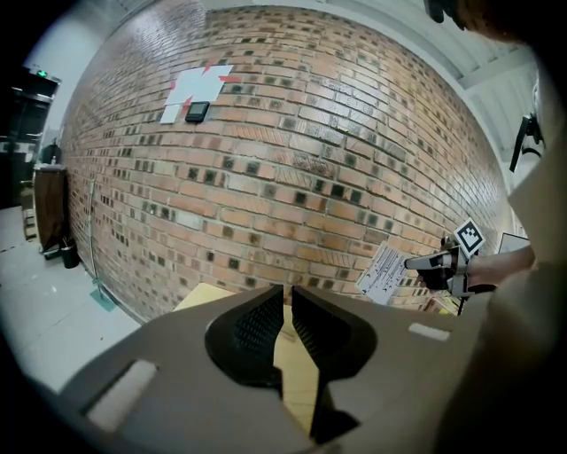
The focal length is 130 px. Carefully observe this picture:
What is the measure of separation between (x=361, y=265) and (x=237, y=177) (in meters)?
0.591

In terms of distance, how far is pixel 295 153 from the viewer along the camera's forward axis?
16.61 inches

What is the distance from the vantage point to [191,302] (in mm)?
381

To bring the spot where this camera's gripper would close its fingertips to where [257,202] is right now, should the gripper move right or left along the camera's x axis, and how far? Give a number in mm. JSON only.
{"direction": "left", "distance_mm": 102}

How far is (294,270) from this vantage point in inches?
19.54

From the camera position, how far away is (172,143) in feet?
1.315

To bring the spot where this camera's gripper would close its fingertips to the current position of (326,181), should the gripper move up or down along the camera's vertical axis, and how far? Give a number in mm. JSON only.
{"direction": "up", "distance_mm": 200}

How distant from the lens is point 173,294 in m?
0.523

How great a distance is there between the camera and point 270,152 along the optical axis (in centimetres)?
42.0

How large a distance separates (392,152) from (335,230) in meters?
0.407

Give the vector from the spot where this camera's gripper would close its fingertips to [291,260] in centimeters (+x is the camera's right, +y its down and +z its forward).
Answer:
(1.6, 8.5, 37.8)

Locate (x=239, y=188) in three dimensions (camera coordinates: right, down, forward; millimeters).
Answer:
(-156, -122, 441)

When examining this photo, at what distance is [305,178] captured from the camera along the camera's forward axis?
437mm

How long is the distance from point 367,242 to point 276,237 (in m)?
0.358

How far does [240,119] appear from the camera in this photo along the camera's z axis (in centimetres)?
39.5

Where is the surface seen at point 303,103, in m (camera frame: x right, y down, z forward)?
(0.068, -0.438, 0.386)

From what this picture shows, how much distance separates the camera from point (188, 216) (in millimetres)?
457

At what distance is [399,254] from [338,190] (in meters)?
0.279

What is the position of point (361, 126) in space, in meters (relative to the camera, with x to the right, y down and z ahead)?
(0.294, -0.371, 0.399)

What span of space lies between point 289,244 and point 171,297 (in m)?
0.695

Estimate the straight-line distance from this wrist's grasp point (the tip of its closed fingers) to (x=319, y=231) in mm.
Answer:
380

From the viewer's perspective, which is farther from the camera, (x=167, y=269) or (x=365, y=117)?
(x=167, y=269)

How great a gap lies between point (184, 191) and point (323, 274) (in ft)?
2.087

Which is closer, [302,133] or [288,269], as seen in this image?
[302,133]

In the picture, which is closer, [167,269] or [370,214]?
[370,214]
